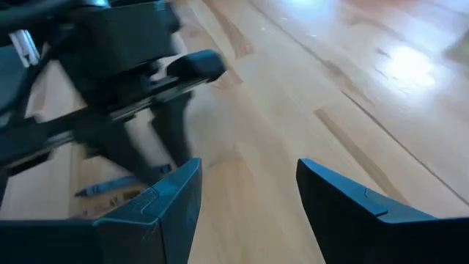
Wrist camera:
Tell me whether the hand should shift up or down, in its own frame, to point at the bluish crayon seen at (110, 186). Move the gripper down.
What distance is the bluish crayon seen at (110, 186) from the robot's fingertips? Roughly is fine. It's 175 millimetres.
